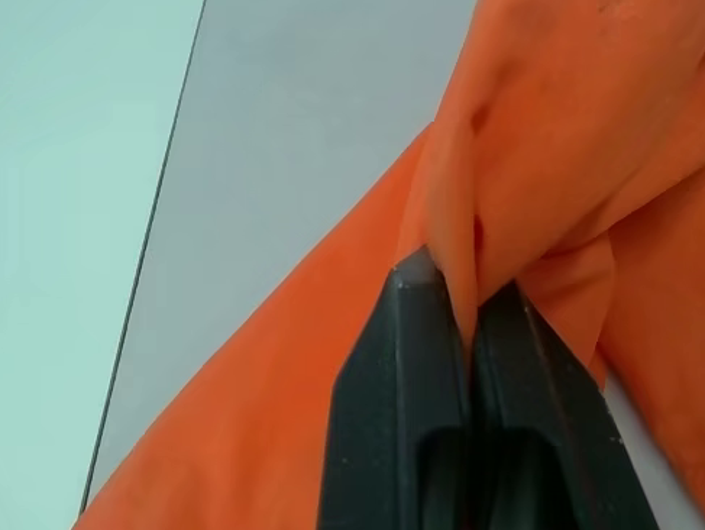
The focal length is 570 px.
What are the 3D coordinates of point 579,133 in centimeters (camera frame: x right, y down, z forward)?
(3.1, -1.8, 7.5)

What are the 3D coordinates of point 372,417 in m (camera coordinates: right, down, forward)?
(0.002, 0.017, 0.064)

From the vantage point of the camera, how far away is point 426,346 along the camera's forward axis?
0.066 m

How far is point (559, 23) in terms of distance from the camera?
0.079 meters

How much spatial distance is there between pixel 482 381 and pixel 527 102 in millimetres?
39

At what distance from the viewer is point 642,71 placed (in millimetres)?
77

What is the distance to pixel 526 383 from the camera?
6.4cm

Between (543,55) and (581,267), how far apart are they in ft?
0.129

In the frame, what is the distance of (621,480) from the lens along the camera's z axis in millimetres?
59

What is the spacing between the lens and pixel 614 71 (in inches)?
3.02

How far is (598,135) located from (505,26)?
2.0cm

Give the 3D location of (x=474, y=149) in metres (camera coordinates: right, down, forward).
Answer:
(0.016, -0.016, 0.075)

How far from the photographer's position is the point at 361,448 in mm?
62

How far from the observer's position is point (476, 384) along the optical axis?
6.7 cm

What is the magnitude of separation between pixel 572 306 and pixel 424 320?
0.141 feet

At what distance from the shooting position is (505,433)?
6.1 cm
